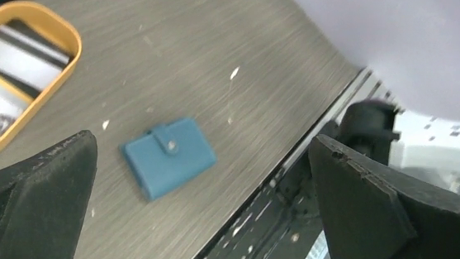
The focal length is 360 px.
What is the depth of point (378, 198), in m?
0.089
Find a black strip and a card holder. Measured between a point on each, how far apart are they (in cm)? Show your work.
Black strip: at (2, 35), depth ≈ 41.0 cm
Card holder: at (170, 155), depth ≈ 44.1 cm
Offset in the image plane ≈ 23.9 cm
Depth offset = 44.1 − 41.0 = 3.1 cm
Straight-line distance = √(offset in the image plane² + depth offset²) = √(23.9² + 3.1²) = 24.1 cm
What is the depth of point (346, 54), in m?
0.762
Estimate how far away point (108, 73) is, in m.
0.476
